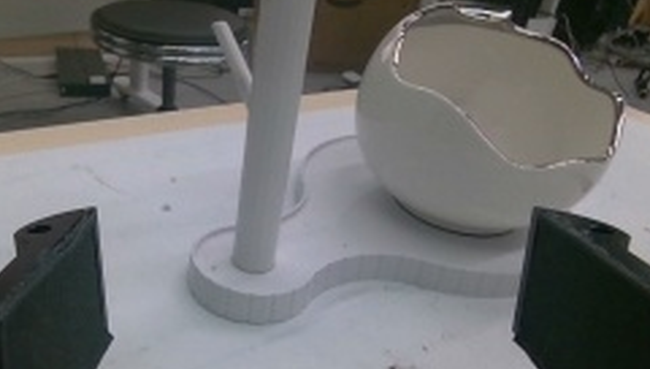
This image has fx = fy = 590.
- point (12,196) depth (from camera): 30.9 cm
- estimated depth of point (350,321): 26.9 cm
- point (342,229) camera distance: 31.5 cm
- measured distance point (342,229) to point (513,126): 13.6 cm
